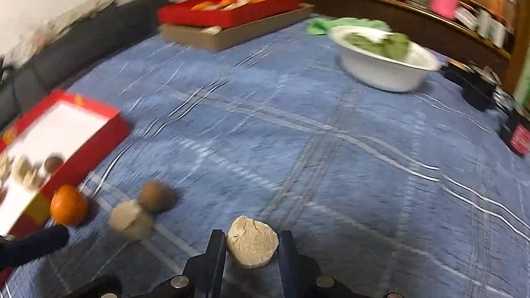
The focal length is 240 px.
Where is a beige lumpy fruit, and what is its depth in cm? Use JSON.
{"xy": [252, 246], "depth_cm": 11.3}
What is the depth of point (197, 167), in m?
0.184
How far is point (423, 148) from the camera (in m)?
0.178
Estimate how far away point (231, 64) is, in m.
0.307
